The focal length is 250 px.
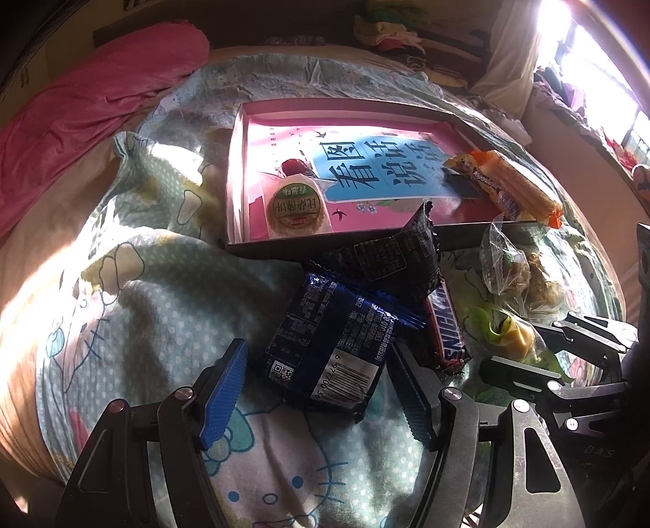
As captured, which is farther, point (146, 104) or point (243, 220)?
point (146, 104)

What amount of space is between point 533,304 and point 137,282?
289 mm

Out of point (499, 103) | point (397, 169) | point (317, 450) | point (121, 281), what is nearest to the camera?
point (317, 450)

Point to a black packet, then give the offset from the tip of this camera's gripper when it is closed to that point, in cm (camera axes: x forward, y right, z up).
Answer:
[390,260], offset (-1.5, 3.4, 4.3)

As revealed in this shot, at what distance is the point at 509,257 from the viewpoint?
127 millimetres

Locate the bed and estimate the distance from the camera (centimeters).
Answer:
(134, 309), 11.6 centimeters

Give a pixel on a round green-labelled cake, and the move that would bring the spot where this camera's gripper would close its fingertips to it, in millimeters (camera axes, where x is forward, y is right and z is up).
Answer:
(299,207), offset (4, -11, 74)

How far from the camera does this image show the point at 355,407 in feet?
0.322

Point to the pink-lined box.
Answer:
(238, 179)

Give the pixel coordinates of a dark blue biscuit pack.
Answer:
[331, 345]

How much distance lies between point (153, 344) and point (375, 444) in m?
0.124

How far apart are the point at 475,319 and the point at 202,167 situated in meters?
0.244

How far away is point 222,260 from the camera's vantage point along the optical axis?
0.396 feet

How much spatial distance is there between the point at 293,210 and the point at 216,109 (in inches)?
11.35

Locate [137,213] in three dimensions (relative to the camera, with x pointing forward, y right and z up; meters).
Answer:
(0.174, -0.161, 0.057)

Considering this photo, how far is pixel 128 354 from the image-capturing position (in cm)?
10.7

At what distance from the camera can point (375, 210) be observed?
0.181 meters

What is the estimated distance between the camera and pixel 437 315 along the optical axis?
0.423ft

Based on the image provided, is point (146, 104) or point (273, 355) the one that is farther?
point (146, 104)

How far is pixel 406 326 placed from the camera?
0.360 ft

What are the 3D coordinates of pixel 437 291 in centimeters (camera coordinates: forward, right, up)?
(13.8, 7.0, -0.8)

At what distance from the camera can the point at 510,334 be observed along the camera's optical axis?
0.386ft
